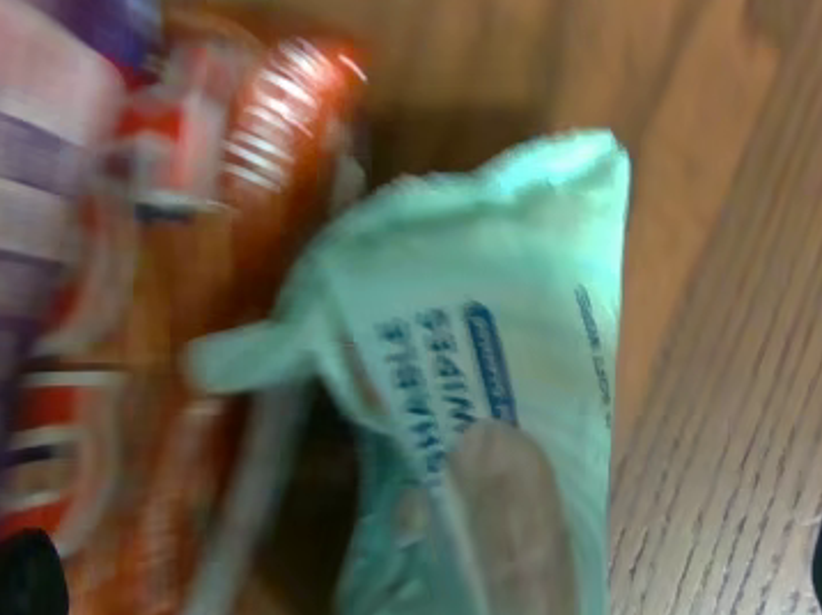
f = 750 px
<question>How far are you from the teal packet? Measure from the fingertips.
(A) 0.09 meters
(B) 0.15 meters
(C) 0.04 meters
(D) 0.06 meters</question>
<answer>(C)</answer>
